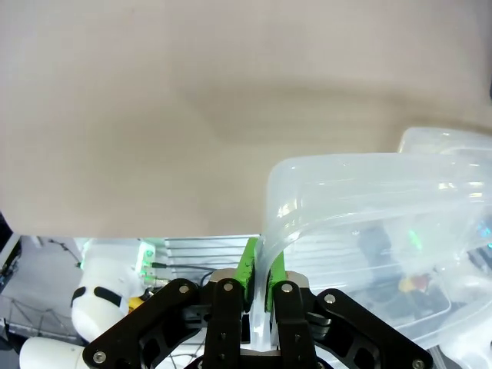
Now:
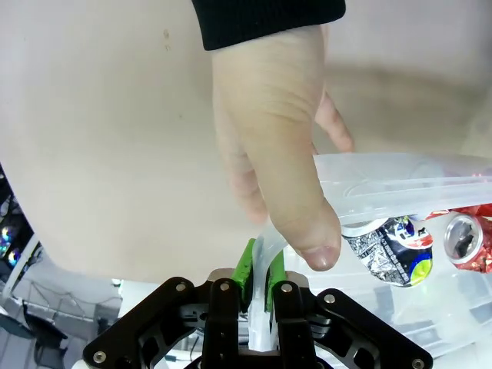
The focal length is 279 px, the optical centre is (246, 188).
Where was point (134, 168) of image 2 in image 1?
[84, 76]
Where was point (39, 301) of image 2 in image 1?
[22, 321]
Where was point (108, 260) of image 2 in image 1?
[61, 210]
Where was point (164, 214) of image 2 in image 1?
[115, 131]
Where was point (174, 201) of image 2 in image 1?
[125, 110]
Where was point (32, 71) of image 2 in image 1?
out of view
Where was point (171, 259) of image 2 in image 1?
[126, 196]
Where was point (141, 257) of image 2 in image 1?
[93, 197]
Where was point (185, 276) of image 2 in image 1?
[143, 221]
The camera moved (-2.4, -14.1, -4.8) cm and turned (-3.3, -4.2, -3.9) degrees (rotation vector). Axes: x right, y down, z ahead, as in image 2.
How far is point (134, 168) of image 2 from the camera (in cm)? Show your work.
In image 1: (84, 76)
Lens distortion: too large to triangulate
Depth by eye: about 33.6 cm
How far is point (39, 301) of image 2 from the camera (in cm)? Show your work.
In image 1: (22, 321)
Lens distortion: too large to triangulate
Depth by eye: about 253.1 cm
